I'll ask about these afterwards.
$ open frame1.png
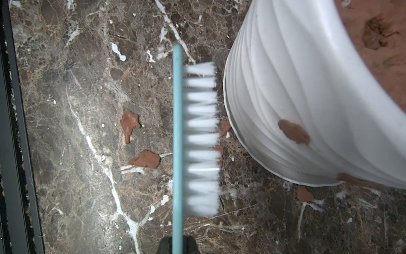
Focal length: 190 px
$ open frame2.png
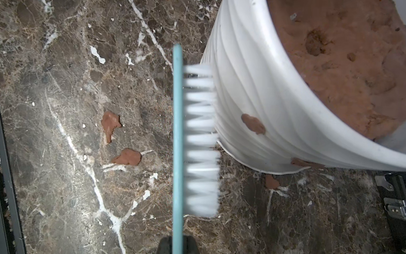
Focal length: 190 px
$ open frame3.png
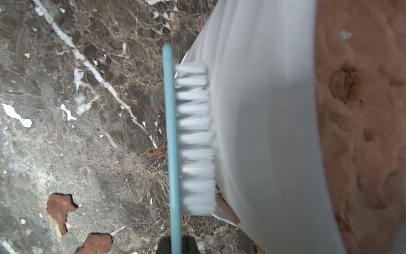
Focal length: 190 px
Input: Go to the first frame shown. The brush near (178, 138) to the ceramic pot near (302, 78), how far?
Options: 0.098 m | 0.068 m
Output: 0.068 m
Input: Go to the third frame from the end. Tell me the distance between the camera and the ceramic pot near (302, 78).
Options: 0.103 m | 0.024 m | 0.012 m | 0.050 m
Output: 0.103 m
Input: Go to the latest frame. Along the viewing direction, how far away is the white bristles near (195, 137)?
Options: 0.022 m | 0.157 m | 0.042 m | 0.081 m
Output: 0.081 m
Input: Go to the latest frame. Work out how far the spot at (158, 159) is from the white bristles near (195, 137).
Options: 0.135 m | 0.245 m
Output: 0.135 m
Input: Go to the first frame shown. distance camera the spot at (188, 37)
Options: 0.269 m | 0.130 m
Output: 0.269 m
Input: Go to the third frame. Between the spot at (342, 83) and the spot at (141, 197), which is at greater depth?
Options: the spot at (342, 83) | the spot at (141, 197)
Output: the spot at (141, 197)
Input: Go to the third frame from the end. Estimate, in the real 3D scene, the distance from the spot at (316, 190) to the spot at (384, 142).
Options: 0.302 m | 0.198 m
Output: 0.198 m
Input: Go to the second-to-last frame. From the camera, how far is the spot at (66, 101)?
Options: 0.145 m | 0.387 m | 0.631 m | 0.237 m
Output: 0.237 m
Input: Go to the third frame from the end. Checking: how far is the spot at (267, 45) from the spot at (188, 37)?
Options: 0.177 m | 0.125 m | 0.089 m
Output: 0.177 m
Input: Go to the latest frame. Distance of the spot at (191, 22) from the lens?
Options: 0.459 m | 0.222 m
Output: 0.222 m
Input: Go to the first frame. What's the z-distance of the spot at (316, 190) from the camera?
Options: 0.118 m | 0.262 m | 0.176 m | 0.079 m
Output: 0.262 m
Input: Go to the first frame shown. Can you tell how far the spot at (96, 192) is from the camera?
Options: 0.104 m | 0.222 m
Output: 0.222 m
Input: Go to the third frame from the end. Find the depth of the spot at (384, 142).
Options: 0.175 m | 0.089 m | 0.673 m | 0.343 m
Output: 0.089 m
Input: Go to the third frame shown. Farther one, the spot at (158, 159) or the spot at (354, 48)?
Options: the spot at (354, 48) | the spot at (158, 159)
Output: the spot at (158, 159)
